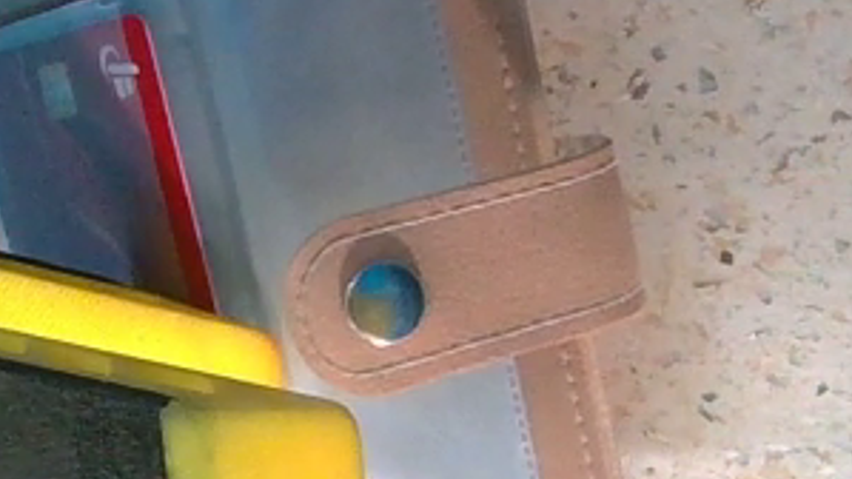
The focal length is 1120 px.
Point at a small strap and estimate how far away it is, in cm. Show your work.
Pixel: (474, 289)
Edges: (435, 194), (486, 363)
Size in the image = sqrt((486 - 435)**2 + (363 - 194)**2) = 177 px
Physical size ~ 2.5 cm
Depth = focal length * physical size / size in the image = 1120 * 2.5 / 177 = 15.8 cm
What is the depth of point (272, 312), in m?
0.200
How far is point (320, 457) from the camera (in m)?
0.140
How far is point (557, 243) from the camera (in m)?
0.149
